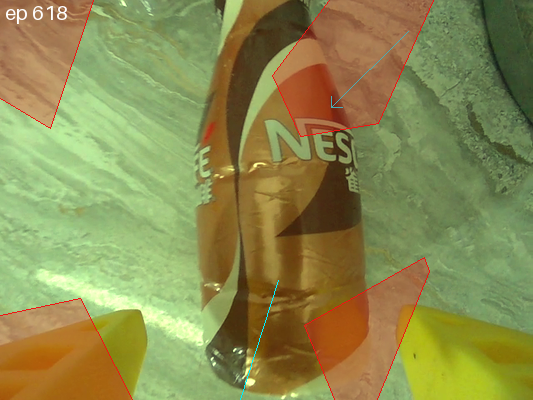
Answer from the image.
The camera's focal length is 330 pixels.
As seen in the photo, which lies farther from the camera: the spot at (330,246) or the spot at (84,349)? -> spot at (330,246)
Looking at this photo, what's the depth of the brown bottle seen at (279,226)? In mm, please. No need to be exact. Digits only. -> 87
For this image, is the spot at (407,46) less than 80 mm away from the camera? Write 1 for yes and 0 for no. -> 0
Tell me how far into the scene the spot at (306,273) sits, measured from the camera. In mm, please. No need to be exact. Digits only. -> 86
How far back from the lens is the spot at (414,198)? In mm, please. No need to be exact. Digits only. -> 148
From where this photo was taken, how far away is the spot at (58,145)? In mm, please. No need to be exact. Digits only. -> 147
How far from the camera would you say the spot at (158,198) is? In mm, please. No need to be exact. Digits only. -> 148
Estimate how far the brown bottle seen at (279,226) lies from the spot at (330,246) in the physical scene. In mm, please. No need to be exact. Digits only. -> 15
